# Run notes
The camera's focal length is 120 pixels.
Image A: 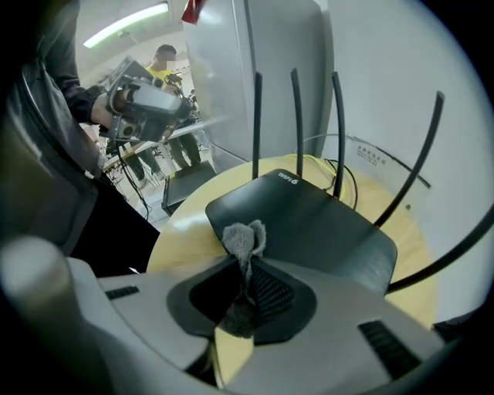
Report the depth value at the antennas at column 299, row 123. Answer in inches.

6.6

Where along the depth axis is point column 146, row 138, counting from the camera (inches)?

6.3

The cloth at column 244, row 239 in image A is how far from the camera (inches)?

4.2

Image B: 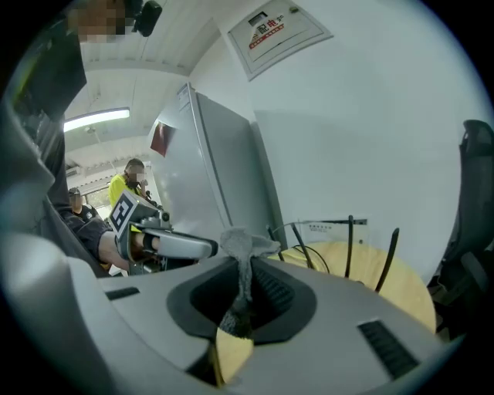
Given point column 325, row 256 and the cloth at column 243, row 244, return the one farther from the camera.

point column 325, row 256

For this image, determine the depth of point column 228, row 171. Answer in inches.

20.3

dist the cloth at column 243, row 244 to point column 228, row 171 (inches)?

17.6

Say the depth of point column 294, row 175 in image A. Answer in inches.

8.4

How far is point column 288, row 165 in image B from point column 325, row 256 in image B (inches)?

16.9

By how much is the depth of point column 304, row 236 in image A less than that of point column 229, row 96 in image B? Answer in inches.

30.6

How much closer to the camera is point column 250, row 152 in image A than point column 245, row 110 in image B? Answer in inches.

17.2

